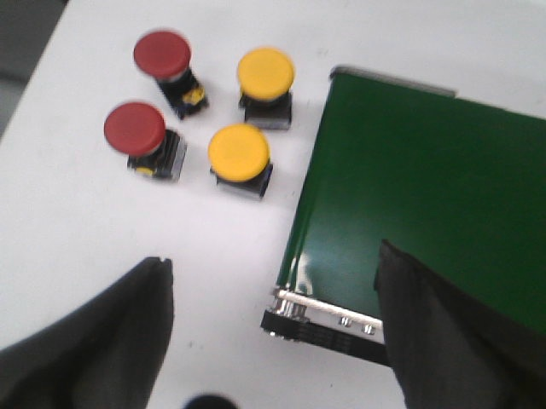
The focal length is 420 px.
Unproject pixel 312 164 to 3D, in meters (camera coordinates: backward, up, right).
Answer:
(-0.269, 0.014, 0.025)

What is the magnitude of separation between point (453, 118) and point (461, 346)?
0.723 feet

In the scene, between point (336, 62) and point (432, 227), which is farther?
point (336, 62)

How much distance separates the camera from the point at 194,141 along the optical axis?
13.56 inches

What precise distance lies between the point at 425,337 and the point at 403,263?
22mm

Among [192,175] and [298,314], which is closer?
[298,314]

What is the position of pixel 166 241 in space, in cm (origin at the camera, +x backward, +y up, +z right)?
(-32.3, -4.3, -8.2)

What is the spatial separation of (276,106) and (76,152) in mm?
169

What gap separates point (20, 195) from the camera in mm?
333

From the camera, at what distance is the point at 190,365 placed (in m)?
0.301

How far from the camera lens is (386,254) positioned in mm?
124

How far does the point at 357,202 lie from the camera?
0.845 ft

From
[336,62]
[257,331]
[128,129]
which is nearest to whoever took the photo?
[128,129]

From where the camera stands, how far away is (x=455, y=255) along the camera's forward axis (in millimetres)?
249

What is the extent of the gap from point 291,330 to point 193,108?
18.8 cm

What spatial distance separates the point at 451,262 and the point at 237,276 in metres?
0.150

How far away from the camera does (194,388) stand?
0.974 feet

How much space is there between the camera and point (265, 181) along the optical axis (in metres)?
0.310

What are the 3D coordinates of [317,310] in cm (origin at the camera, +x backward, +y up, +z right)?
(-24.8, -7.4, 2.6)

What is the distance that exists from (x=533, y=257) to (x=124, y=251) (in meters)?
0.276

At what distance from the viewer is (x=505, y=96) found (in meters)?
0.347

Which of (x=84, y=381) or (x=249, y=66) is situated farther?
(x=249, y=66)

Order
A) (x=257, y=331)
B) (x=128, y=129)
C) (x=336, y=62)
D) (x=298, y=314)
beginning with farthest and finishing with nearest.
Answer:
(x=336, y=62) → (x=257, y=331) → (x=128, y=129) → (x=298, y=314)
